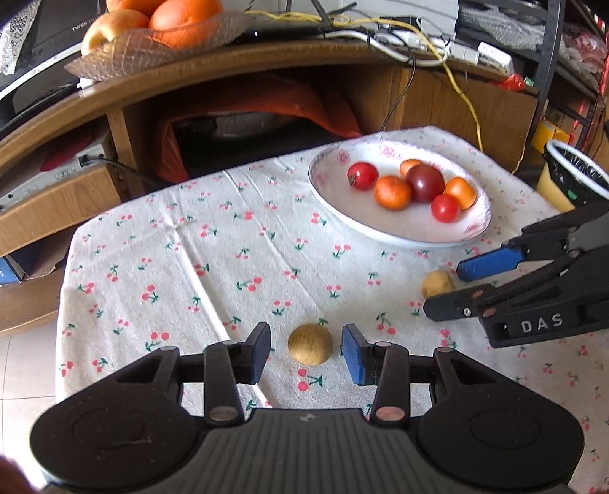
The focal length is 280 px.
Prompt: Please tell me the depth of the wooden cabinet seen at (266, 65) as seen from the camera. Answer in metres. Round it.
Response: 0.27m

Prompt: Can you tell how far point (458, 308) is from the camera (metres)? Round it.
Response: 0.16m

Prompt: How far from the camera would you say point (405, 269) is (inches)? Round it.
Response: 9in

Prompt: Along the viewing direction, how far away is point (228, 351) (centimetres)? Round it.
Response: 10cm

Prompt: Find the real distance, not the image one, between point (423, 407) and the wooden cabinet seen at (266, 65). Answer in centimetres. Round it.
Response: 36cm

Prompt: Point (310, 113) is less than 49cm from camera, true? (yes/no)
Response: yes

